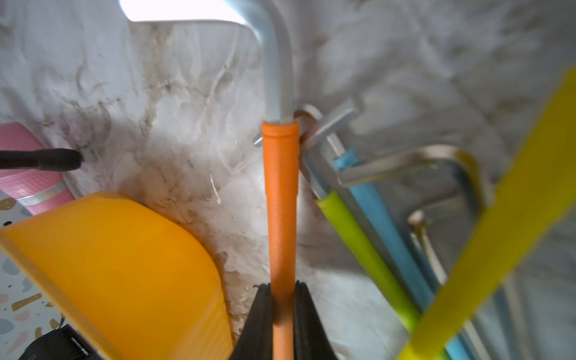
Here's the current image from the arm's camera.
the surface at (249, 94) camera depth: 3.0 inches.
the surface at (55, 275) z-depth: 3.6 inches.
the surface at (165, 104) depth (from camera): 3.9 inches.
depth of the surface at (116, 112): 4.8 inches.
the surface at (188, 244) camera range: 5.2 inches.
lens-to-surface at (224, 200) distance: 4.3 inches.
